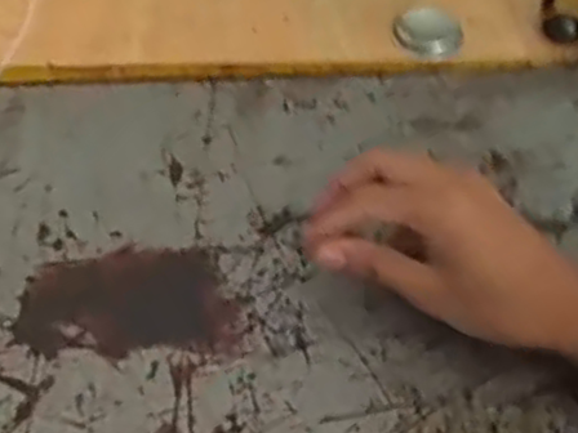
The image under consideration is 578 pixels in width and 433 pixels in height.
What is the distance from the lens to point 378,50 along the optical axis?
1.947ft

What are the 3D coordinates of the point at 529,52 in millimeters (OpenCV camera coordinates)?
(164, -112, 597)

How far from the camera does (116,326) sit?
1.511 ft

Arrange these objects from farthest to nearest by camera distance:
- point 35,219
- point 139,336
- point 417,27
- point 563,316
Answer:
point 417,27 → point 35,219 → point 139,336 → point 563,316

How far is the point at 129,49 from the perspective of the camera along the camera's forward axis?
59.3cm

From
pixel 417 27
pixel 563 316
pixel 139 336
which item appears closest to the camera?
pixel 563 316

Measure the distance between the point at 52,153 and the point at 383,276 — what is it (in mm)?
231

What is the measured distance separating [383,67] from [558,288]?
0.232 meters

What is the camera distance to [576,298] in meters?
0.408

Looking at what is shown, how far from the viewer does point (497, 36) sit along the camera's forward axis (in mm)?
596

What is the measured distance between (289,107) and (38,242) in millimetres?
179

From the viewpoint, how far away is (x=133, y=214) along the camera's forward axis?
508 millimetres

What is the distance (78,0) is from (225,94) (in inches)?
5.47

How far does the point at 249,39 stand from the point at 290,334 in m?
0.234

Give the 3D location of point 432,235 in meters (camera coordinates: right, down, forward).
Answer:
(0.068, 0.009, 0.419)

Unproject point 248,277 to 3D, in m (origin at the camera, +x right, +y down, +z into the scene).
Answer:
(-0.022, 0.033, 0.481)

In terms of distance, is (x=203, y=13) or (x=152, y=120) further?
(x=203, y=13)

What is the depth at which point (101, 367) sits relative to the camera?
44.4 centimetres

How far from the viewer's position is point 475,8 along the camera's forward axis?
60.8cm

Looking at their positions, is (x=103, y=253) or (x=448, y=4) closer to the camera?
(x=103, y=253)

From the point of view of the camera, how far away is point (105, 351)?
0.452 metres

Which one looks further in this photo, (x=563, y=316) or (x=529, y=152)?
(x=529, y=152)

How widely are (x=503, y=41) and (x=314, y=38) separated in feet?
0.422
